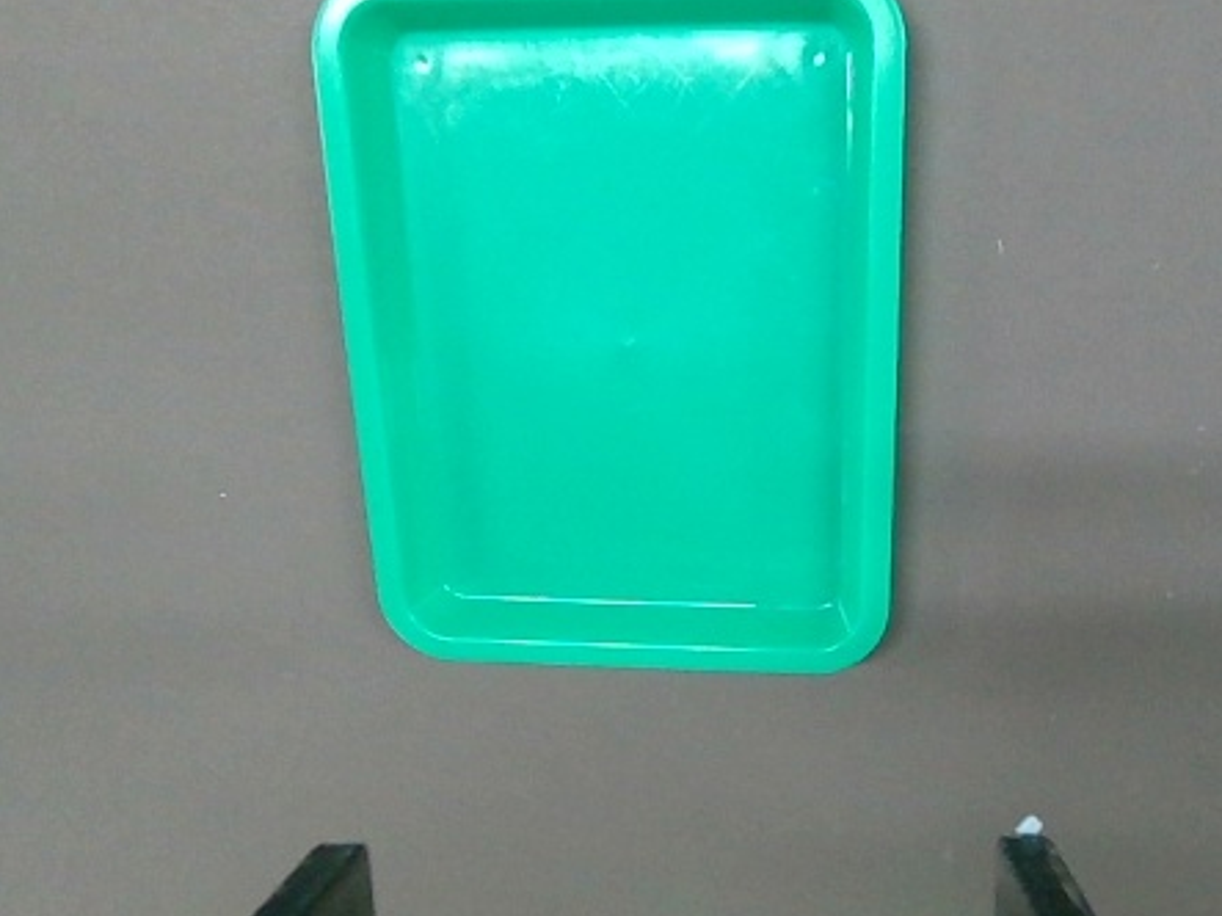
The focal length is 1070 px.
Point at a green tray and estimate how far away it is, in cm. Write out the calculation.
Pixel: (611, 302)
Opposite edges: (343, 314), (900, 314)
Size in pixels = 900 - 343 = 557 px
True size ≈ 26.5 cm
Depth = focal length × true size / size in pixels = 1070 × 26.5 / 557 = 50.9 cm
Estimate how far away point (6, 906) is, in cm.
68.4
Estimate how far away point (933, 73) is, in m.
0.478
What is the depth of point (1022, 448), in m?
0.526
